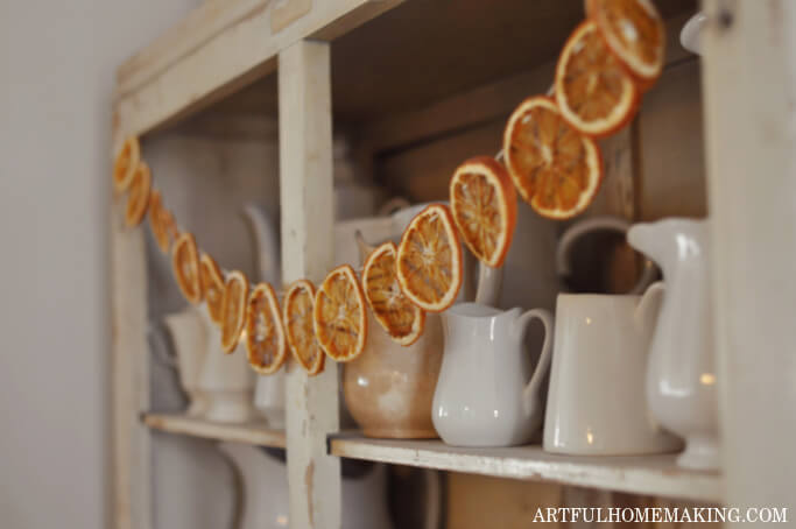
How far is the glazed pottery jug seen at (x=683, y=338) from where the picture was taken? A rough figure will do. Estimated at 1.09 m.
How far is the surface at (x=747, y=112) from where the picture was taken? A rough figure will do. Estimated at 1.00 m.
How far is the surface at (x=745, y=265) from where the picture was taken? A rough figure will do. Estimated at 1.00 m.
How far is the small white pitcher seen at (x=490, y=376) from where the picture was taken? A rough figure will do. Estimated at 1.28 m.
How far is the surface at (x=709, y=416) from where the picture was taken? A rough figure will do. Estimated at 1.07 m.
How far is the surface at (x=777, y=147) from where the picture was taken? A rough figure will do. Estimated at 1.00 m.
